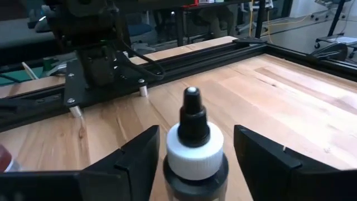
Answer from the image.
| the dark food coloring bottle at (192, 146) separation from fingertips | 1.0 in |
